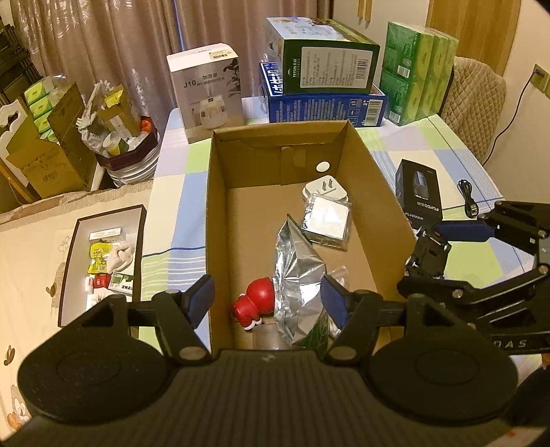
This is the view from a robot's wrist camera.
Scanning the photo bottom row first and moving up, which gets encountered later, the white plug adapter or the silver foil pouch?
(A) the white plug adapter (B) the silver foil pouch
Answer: (A) the white plug adapter
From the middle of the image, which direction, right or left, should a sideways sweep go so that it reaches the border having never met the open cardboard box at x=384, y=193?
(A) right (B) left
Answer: (B) left
